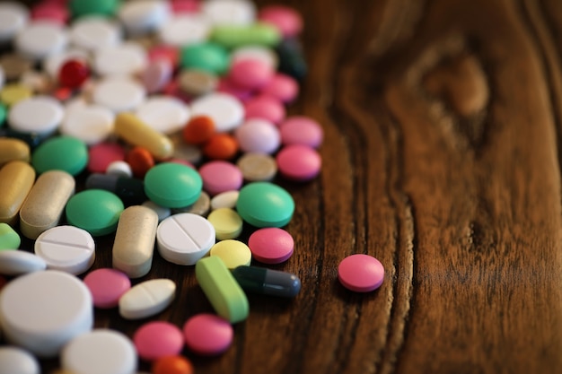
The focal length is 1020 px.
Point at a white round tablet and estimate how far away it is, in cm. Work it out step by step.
Location: (66, 248)
Edges: (35, 242), (94, 256)
Apparent span = √((94 - 35)² + (256 - 242)²) = 61 px
Real span ≈ 1.1 cm
Distance from the camera = focal length × real span / apparent span = 1020 × 1.1 / 61 = 18.4 cm
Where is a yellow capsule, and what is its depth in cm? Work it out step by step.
Location: (143, 135)
Edges: (115, 117), (172, 154)
Apparent span = √((172 - 115)² + (154 - 117)²) = 68 px
Real span ≈ 1.4 cm
Distance from the camera = focal length × real span / apparent span = 1020 × 1.4 / 68 = 21.0 cm
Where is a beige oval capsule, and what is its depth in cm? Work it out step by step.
Location: (135, 240)
Edges: (129, 277), (140, 205)
Apparent span = √((140 - 129)² + (277 - 205)²) = 73 px
Real span ≈ 1.3 cm
Distance from the camera = focal length × real span / apparent span = 1020 × 1.3 / 73 = 18.2 cm
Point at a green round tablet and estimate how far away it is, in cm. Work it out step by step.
Location: (265, 204)
Edges: (238, 199), (294, 211)
Apparent span = √((294 - 238)² + (211 - 199)²) = 57 px
Real span ≈ 1.1 cm
Distance from the camera = focal length × real span / apparent span = 1020 × 1.1 / 57 = 19.7 cm
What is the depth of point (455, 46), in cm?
24.5
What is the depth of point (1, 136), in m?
0.208
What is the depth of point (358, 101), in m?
0.230
